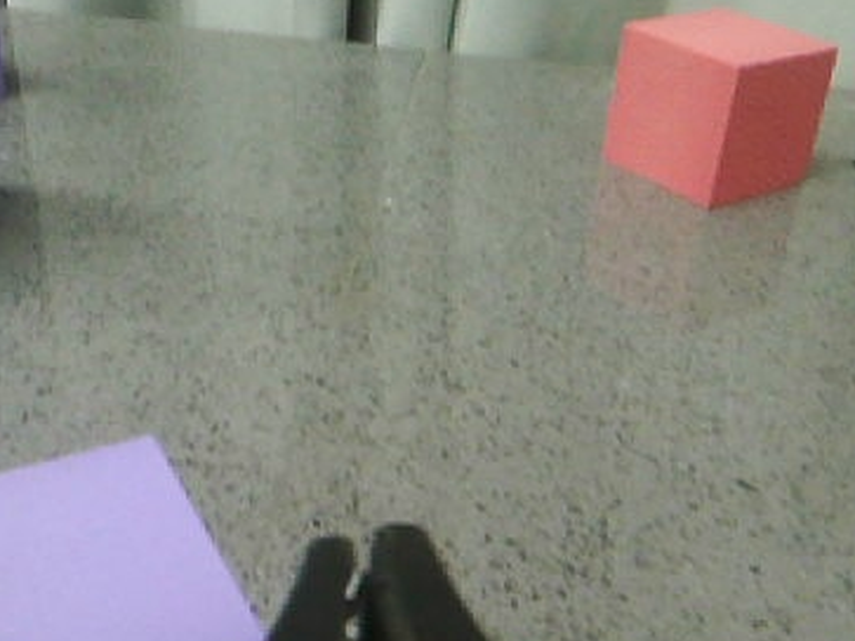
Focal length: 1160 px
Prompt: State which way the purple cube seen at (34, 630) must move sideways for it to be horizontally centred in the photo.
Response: right

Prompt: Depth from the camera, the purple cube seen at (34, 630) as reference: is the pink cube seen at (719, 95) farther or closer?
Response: farther

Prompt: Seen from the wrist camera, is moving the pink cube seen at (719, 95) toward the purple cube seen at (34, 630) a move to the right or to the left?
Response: left

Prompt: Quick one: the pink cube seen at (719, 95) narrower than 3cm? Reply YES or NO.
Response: NO

